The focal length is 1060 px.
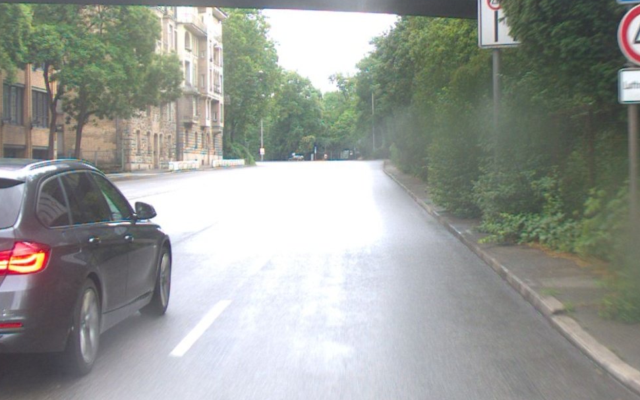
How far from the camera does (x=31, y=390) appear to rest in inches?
255

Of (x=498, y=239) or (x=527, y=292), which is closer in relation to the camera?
(x=527, y=292)

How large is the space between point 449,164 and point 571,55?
494 inches

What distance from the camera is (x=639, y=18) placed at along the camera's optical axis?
403 inches

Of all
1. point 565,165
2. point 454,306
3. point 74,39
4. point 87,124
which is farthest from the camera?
point 87,124

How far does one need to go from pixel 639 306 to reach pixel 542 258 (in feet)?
16.0

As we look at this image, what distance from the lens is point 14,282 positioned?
6.25 metres

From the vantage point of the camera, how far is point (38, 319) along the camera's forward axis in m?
6.26

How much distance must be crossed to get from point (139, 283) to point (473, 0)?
45.9ft

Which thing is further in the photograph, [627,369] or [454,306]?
[454,306]

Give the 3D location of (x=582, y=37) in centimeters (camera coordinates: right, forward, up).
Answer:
(310, 1236, 183)

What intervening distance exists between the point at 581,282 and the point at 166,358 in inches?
212

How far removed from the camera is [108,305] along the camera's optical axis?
7972 millimetres

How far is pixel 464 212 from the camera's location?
22919 millimetres

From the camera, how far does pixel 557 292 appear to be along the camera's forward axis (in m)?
10.9

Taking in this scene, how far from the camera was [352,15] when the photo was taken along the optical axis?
24.1 meters

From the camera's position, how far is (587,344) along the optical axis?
28.4 ft

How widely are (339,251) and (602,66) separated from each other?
7011 millimetres

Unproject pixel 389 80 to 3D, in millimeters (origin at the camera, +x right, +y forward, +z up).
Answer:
(3000, 45542, 4896)

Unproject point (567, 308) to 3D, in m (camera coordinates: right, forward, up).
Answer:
(2.32, 9.93, -0.97)

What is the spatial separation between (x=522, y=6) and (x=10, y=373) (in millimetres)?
7817

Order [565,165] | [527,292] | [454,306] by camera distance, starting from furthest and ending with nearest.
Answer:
[565,165] > [527,292] > [454,306]

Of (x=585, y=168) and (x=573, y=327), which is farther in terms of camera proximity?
(x=585, y=168)
